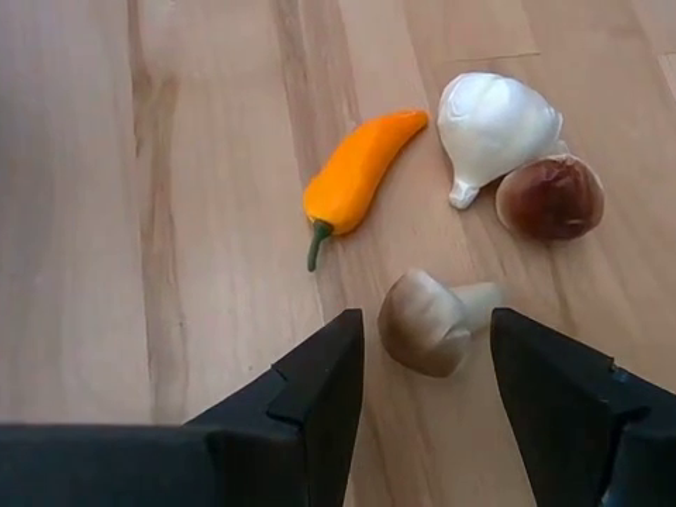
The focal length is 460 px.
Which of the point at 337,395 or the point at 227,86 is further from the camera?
the point at 227,86

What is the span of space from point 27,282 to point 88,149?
0.137ft

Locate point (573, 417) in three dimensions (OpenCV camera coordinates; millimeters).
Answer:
(36, 25, 66)

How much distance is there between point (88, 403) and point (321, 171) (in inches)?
3.38

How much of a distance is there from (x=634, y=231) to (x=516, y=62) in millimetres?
72

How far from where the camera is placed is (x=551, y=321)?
12.8 cm

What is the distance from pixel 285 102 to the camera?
5.92 inches

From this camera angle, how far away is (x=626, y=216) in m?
0.139

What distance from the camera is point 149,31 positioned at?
158 mm

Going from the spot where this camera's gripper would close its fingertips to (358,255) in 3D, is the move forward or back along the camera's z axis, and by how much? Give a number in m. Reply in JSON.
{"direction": "forward", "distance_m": 0.026}

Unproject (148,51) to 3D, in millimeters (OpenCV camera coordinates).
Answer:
(-61, -66, 156)

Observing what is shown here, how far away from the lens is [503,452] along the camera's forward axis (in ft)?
0.381

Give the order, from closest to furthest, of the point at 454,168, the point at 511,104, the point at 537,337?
the point at 537,337, the point at 511,104, the point at 454,168

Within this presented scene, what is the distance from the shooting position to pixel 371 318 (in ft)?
0.419

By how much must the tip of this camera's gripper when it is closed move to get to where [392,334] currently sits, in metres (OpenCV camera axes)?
(-0.008, 0.000, 0.005)

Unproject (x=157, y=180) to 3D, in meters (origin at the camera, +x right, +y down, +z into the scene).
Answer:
(-0.053, -0.021, 0.140)

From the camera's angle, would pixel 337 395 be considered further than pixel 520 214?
No

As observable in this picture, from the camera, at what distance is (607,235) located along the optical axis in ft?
0.450

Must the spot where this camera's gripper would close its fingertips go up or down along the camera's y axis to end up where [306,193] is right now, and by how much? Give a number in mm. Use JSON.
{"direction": "up", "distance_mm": 37}

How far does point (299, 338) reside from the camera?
0.412 feet

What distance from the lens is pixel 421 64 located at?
0.516 ft

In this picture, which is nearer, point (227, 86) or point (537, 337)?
point (537, 337)

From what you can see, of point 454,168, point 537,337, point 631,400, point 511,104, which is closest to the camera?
point 631,400

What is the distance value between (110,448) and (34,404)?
103 millimetres

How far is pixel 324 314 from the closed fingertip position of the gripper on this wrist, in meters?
0.032

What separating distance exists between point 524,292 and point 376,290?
44 mm

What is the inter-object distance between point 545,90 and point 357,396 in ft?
0.419
